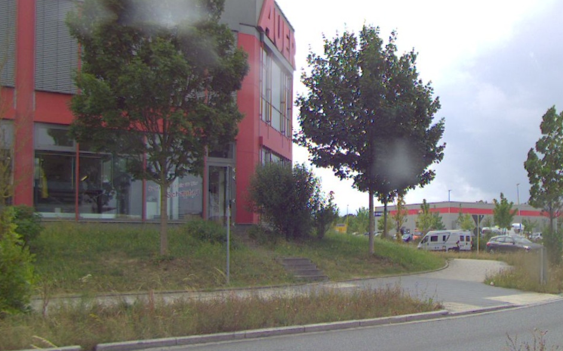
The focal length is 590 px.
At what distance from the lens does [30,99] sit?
73.5 feet

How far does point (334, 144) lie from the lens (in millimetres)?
20196

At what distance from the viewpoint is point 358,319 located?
1009 centimetres

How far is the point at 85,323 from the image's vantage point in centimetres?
867

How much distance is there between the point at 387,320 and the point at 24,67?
1765 cm

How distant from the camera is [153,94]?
15.7m

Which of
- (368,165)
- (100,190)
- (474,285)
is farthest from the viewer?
(100,190)

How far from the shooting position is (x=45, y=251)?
54.3 ft

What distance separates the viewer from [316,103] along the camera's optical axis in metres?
21.8

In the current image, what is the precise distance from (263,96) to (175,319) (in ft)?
64.9

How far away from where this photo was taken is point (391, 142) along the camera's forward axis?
799 inches

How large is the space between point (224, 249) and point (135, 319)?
32.3 ft

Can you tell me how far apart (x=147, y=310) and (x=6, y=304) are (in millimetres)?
1997

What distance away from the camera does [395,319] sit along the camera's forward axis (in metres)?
10.2

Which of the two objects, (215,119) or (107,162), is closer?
(215,119)

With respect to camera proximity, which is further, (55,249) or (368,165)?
(368,165)

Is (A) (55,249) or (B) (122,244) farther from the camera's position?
(B) (122,244)

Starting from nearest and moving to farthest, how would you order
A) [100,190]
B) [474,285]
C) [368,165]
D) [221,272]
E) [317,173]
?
[474,285] → [221,272] → [368,165] → [317,173] → [100,190]

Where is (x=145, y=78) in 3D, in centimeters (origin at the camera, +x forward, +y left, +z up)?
(1586, 346, 240)

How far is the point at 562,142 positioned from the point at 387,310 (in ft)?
49.9

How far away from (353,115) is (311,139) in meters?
1.78

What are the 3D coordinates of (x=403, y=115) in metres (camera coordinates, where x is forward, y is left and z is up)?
(19.84, -4.18, 1.97)

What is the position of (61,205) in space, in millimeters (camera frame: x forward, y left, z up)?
(24962, 8919, -1203)
